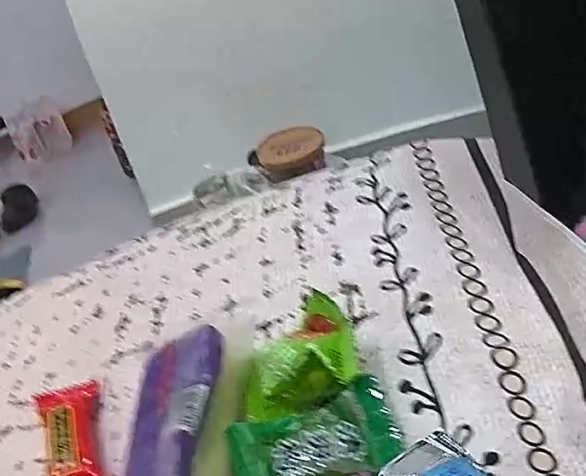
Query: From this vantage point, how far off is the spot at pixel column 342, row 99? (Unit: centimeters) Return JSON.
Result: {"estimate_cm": 132.7}
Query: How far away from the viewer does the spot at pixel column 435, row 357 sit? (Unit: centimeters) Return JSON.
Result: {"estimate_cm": 22.6}
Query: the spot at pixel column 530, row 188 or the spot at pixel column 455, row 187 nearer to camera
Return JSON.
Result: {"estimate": "spot at pixel column 530, row 188"}
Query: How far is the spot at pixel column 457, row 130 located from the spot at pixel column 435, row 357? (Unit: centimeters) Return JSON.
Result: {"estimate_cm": 120.3}
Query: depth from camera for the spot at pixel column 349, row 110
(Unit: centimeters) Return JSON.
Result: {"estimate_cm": 134.1}
